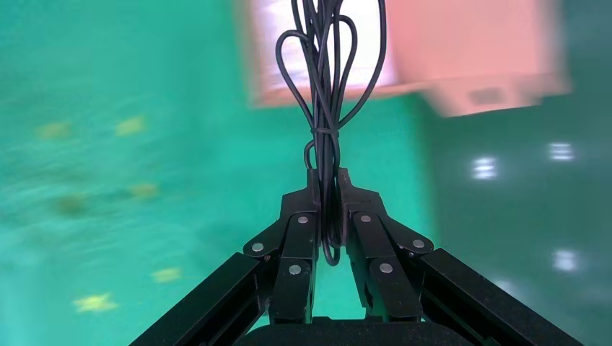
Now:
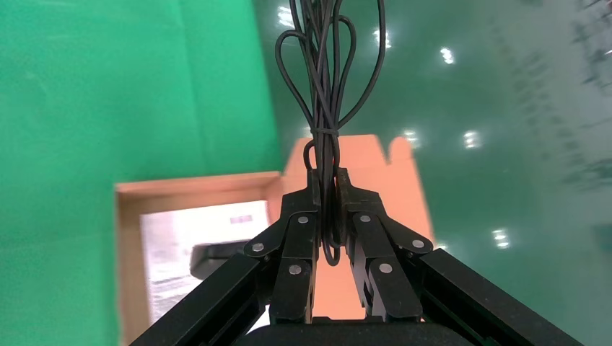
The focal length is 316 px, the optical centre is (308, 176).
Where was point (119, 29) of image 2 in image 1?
out of view
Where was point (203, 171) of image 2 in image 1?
out of view
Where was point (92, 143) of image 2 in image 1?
out of view
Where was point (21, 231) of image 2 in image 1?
out of view
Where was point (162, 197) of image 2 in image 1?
out of view
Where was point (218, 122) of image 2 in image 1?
out of view
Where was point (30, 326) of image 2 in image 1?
out of view
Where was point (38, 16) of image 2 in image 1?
out of view
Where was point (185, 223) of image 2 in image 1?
out of view
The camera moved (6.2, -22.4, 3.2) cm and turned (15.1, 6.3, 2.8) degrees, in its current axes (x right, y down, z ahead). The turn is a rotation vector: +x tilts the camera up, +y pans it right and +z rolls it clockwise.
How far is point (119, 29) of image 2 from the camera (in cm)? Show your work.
Match in image 1: out of view, so can't triangulate
Depth ≈ 37.9 cm
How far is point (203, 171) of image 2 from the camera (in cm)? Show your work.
Match in image 1: out of view, so can't triangulate
Depth ≈ 38.7 cm
